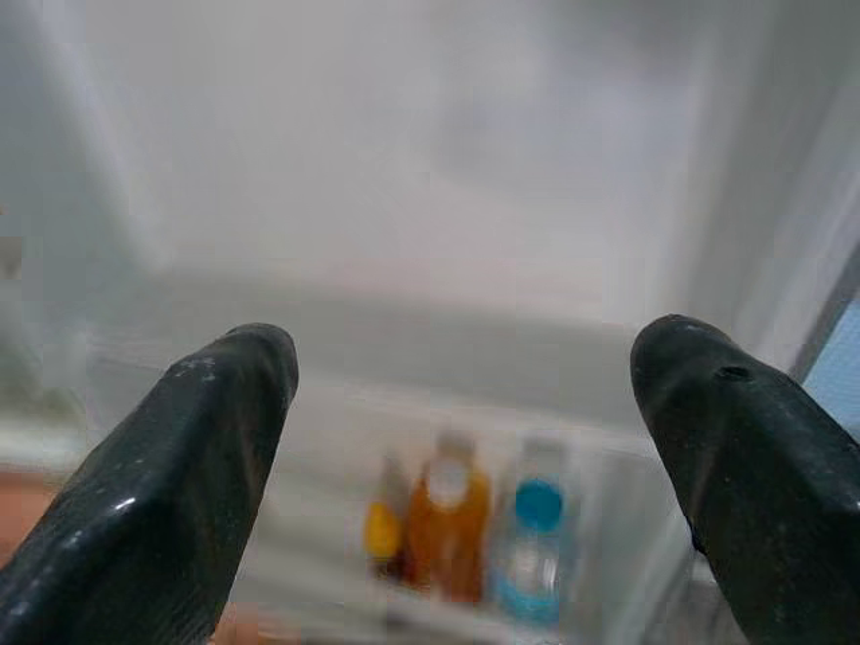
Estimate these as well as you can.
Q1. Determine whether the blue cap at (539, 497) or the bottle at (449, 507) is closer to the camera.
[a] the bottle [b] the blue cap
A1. b

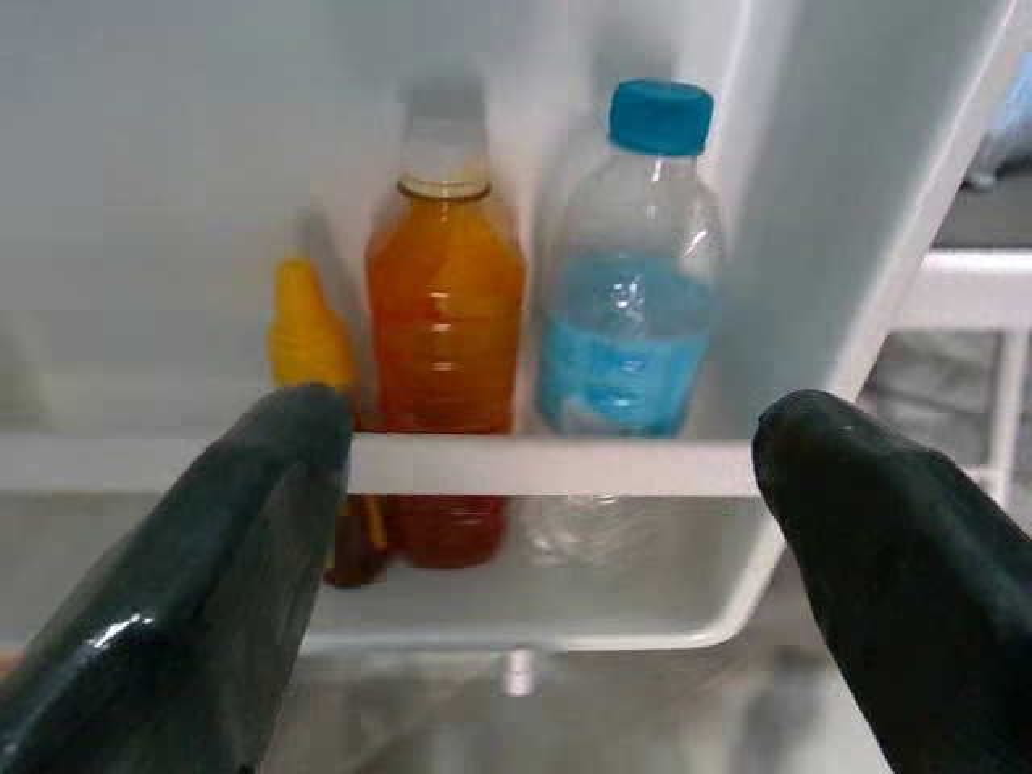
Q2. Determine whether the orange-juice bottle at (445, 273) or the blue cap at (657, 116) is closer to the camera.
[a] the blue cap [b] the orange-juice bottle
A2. a

